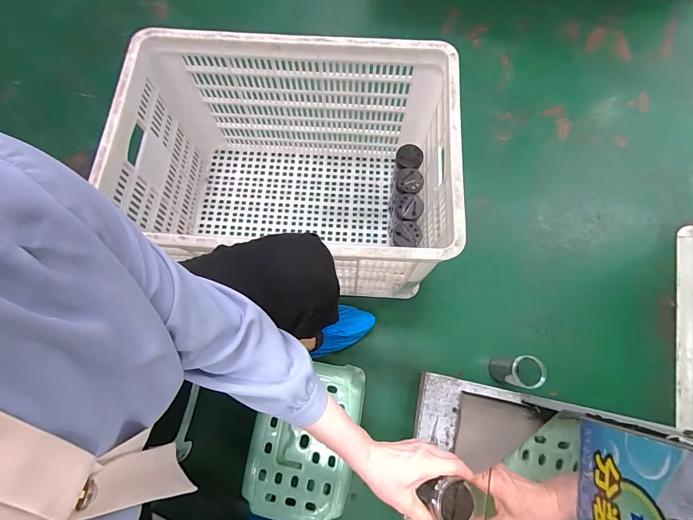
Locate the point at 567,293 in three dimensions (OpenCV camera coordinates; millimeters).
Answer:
(539, 82, 851)

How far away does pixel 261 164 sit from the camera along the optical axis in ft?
3.10

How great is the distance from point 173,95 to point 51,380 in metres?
0.73

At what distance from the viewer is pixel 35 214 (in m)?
0.20

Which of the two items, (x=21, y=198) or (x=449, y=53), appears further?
(x=449, y=53)

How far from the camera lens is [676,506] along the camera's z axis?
38.0 cm

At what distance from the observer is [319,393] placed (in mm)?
442

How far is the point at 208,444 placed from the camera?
805 millimetres

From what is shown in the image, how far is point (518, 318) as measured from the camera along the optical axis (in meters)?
0.87

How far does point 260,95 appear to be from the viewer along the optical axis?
0.77 m

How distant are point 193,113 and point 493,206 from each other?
79.0cm

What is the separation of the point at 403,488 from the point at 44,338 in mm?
416

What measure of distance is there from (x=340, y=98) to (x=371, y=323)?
50.4 cm

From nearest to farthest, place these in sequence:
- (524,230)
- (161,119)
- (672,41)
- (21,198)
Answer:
(21,198)
(161,119)
(524,230)
(672,41)

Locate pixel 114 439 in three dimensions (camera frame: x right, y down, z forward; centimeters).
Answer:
(-20.0, 15.5, 30.3)

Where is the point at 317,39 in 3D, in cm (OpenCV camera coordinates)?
(-5.2, -40.0, 63.6)

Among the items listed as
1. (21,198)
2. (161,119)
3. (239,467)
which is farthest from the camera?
(239,467)

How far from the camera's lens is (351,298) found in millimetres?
867

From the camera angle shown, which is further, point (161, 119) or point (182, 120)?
point (182, 120)

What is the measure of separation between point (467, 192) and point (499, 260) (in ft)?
0.67

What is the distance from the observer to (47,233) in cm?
20.9

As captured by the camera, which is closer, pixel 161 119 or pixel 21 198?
pixel 21 198

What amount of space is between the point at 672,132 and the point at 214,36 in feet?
3.82
